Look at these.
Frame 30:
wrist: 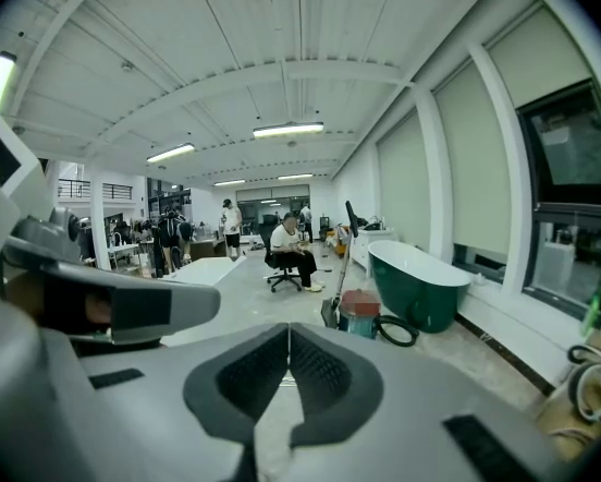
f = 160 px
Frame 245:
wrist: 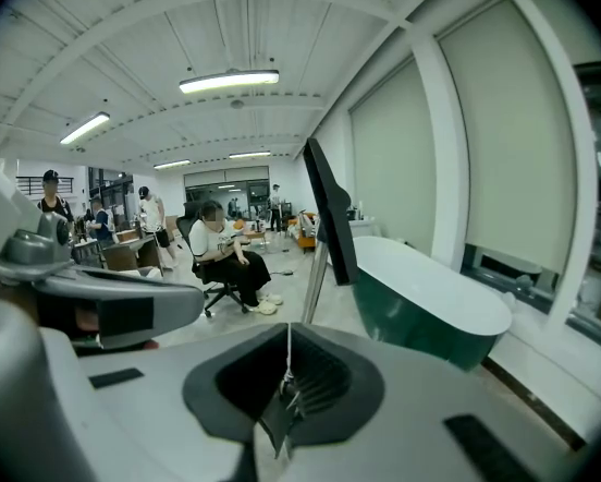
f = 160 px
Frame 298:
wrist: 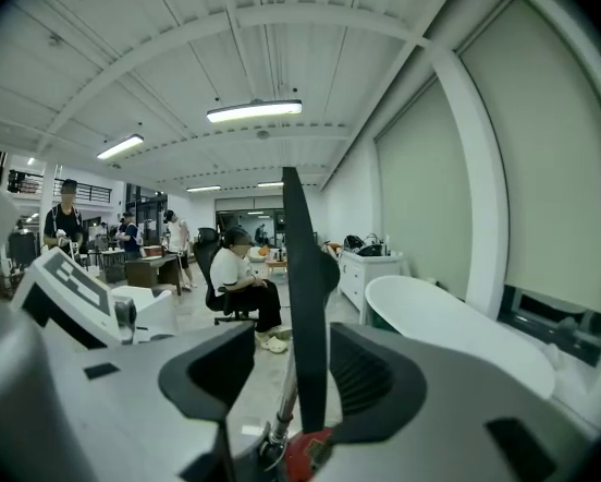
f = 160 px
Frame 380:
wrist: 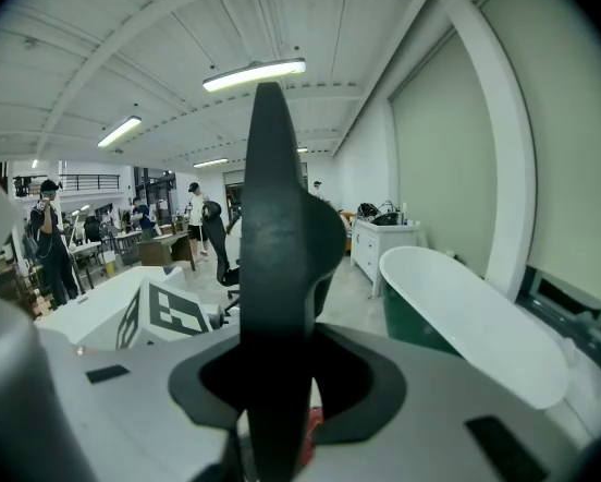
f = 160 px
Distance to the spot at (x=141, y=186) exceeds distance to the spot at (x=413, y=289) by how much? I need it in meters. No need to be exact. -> About 2.8 metres
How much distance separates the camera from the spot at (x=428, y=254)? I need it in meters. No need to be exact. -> About 1.1 metres
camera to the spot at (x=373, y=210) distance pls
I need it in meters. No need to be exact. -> About 2.1 metres
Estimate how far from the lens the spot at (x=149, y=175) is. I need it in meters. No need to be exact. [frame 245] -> About 3.6 metres
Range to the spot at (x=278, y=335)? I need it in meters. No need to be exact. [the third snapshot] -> About 1.5 metres
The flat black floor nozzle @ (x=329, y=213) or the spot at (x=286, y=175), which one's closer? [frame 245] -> The flat black floor nozzle @ (x=329, y=213)
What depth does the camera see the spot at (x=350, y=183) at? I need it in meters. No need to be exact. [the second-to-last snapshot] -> About 3.2 metres
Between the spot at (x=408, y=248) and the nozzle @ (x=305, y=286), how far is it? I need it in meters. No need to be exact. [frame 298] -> About 2.1 metres
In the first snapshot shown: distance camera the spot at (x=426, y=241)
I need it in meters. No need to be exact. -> About 2.0 metres
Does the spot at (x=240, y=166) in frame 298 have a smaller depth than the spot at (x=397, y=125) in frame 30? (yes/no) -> No
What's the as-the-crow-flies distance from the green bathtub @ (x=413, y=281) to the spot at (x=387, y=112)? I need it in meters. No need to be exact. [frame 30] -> About 2.7 metres
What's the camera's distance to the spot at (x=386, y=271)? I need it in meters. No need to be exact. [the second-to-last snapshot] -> About 1.7 metres
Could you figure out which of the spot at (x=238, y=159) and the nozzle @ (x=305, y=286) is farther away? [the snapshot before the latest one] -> The spot at (x=238, y=159)
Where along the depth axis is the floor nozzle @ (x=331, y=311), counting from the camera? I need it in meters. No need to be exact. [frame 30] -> About 1.2 metres
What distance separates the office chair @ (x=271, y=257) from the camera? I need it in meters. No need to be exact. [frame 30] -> About 2.4 metres
